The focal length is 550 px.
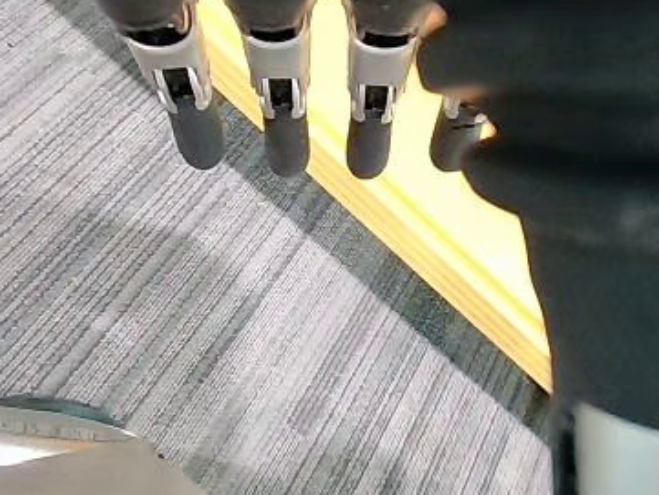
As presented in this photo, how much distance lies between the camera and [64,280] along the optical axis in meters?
0.484

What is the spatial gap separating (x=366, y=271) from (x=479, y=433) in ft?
0.723

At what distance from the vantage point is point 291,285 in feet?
1.823

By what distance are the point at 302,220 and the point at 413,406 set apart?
0.752 ft

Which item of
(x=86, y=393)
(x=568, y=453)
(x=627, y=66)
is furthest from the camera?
(x=86, y=393)

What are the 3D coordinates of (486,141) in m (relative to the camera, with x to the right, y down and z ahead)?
(0.021, -0.014, 0.071)

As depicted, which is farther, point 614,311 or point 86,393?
point 86,393

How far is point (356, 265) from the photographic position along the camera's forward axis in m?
0.592

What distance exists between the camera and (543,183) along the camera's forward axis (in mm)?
62

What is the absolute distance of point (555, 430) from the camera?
75 mm

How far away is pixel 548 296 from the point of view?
69mm

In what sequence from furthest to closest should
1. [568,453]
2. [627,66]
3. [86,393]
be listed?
[86,393] > [568,453] > [627,66]

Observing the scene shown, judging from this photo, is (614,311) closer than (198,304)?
Yes

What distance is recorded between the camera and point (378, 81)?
0.470ft

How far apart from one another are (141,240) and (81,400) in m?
0.147

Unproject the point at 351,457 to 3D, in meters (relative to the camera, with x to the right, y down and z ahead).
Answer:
(0.023, 0.206, 0.535)

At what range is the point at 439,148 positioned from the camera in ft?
0.530

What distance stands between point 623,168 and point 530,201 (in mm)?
11

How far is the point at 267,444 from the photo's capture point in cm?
50.7

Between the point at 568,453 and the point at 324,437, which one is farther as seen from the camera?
the point at 324,437

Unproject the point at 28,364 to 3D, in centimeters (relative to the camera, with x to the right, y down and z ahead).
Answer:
(-24.7, 9.7, 46.1)

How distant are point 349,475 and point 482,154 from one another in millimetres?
515
